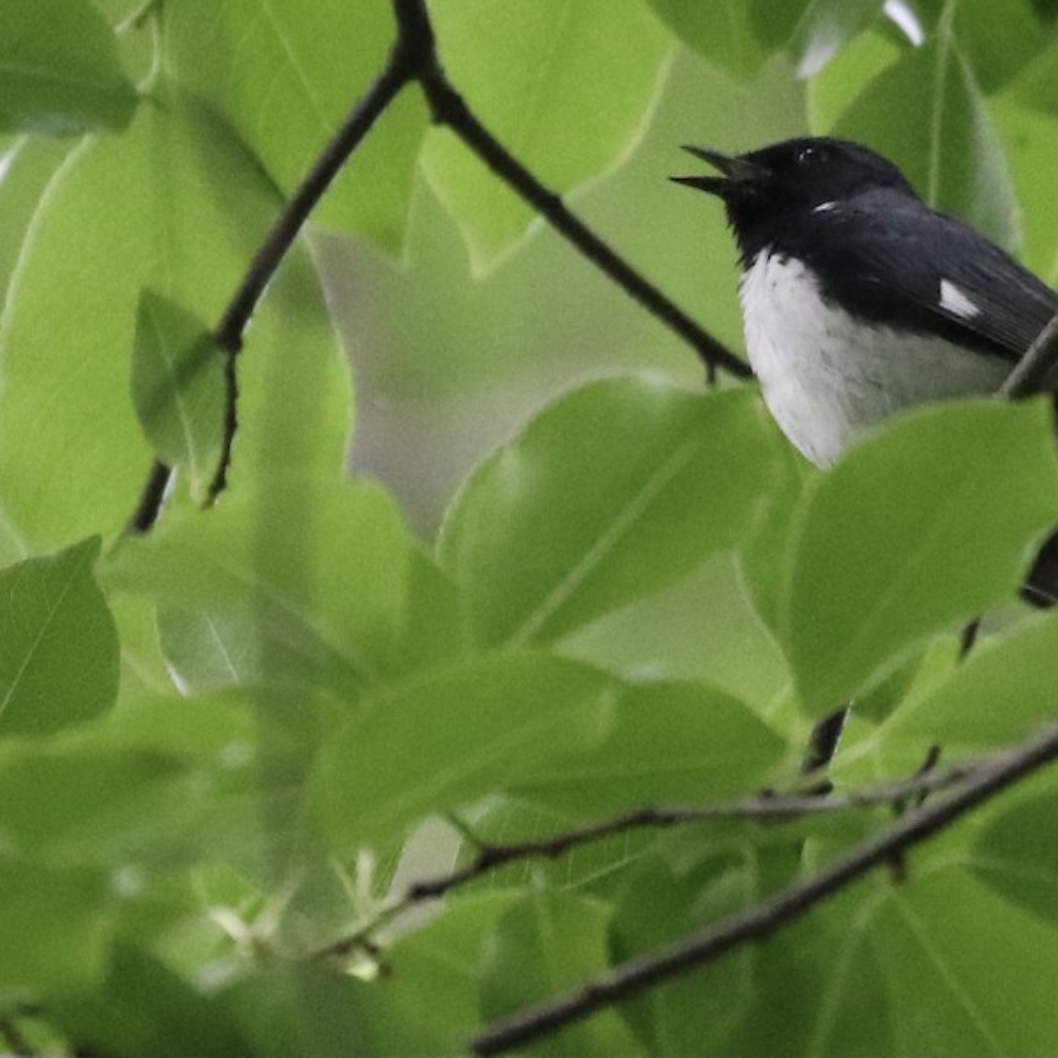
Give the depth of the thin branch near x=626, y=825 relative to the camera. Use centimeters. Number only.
53.8

